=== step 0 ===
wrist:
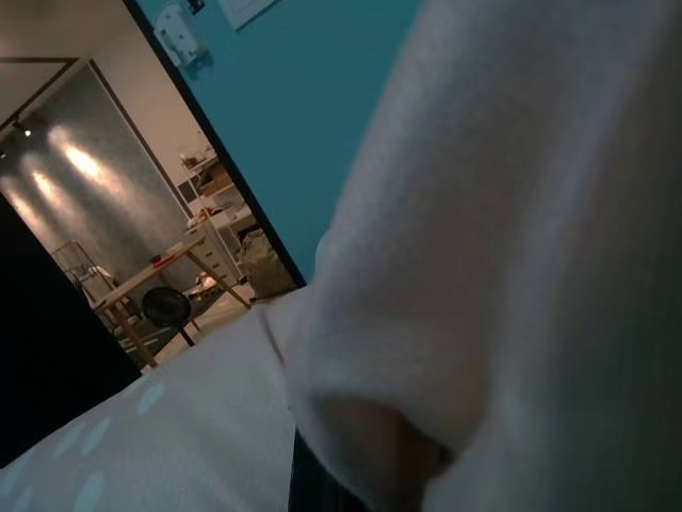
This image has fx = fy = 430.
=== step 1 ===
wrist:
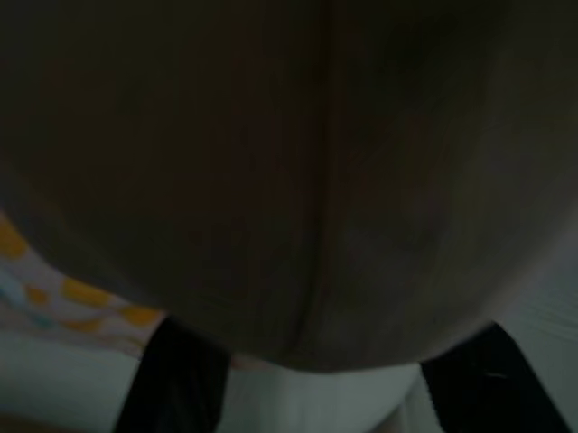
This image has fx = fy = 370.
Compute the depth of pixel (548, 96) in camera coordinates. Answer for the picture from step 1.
About 8.0 cm from the camera.
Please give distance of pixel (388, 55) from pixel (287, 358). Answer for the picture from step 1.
Looks like 6.5 cm.
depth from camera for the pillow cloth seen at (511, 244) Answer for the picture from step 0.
Depth: 6.1 cm.
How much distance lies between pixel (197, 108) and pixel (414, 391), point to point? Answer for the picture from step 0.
Roughly 81.7 cm.
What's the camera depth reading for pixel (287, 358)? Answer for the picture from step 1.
Maybe 7.0 cm.
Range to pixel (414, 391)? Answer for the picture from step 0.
Estimated at 6.2 cm.
